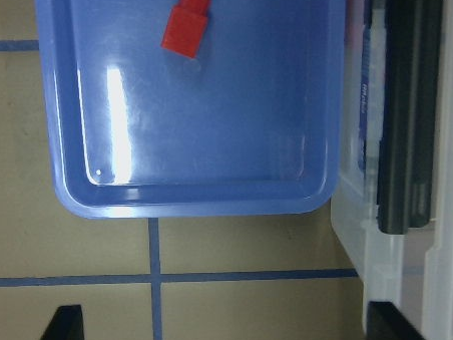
In gripper coordinates, the offset from the fingertips to the red block at pixel (188, 20) is 1.2cm to the left, 13.8cm up and 25.3cm forward.
